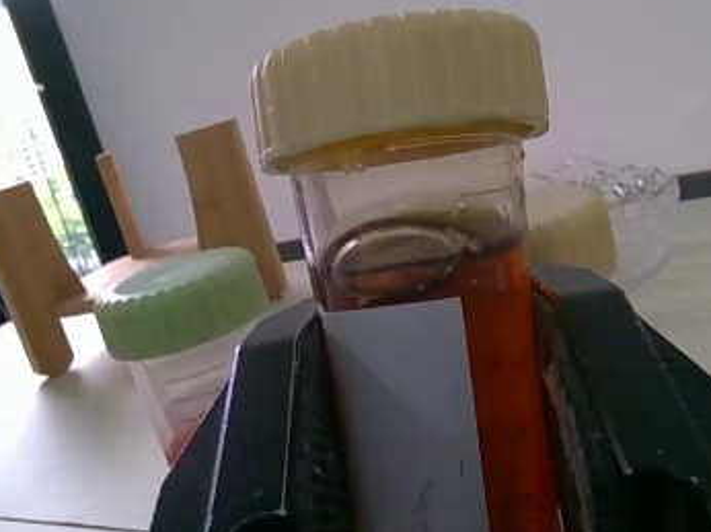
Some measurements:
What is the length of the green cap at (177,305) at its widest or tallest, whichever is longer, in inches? 1.3 in or so.
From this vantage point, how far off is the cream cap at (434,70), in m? 0.078 m from the camera.
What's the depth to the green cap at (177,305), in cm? That's 15.2 cm.
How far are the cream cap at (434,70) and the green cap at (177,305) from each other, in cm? Close to 8.7 cm.
